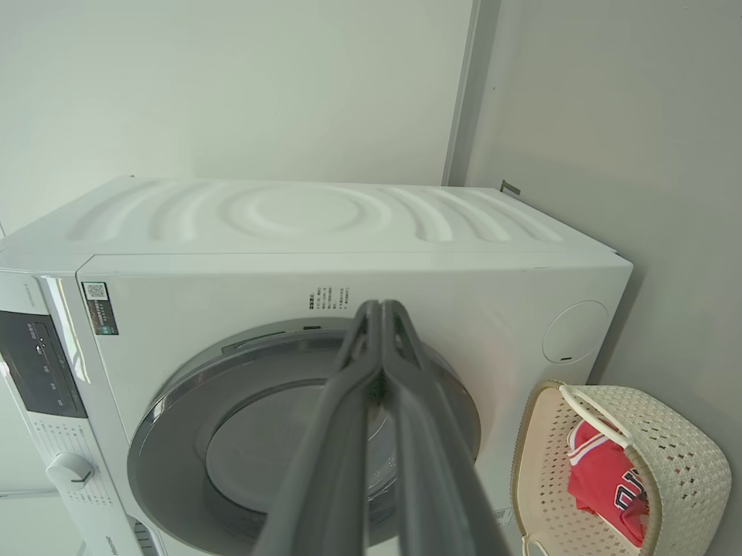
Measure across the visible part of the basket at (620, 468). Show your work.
Physical size ≈ 26.2 cm
Edge pixels: (513, 468), (729, 468)
Size in pixels = 729 - 513 = 216 px
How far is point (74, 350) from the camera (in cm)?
42.3
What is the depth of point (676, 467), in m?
0.38
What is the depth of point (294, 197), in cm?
65.4
